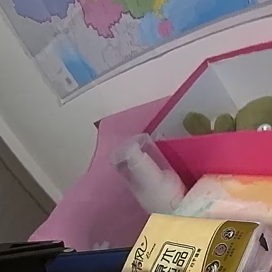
(1) Compute the depth of the white pump bottle seen at <149, 172> in camera coordinates.
Solution: roughly 26.3 centimeters
(2) Work out how far pixel <255, 59> is from the camera's viewpoint.
Solution: roughly 35.6 centimeters
(3) Camera-to-pixel <53, 213> range?
Solution: roughly 58.0 centimeters
(4) Quick check: how far is pixel <124, 32> from pixel <46, 1>?
Solution: roughly 24.7 centimeters
